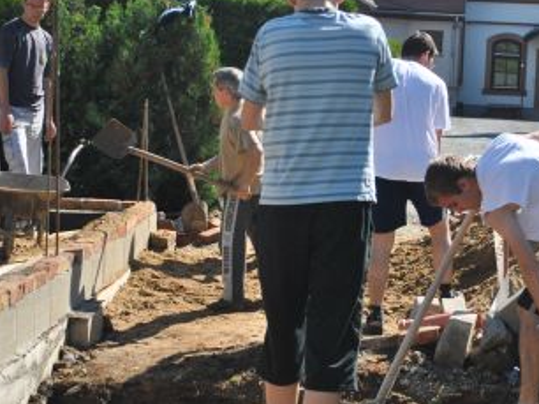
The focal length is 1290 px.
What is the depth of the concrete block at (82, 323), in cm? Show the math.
Edges: (85, 303), (85, 349)
Actual size ≈ 25.1 cm
Apparent size = 349 - 303 = 46 px
Distance from the camera = focal length × actual size / apparent size = 1290 × 25.1 / 46 = 703.9 cm
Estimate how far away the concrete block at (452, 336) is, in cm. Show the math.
Edges: (465, 312), (447, 368)
Actual size ≈ 28.6 cm
Apparent size = √((465 - 447)² + (368 - 312)²) = 59 px
Distance from the camera = focal length × actual size / apparent size = 1290 × 28.6 / 59 = 625.3 cm
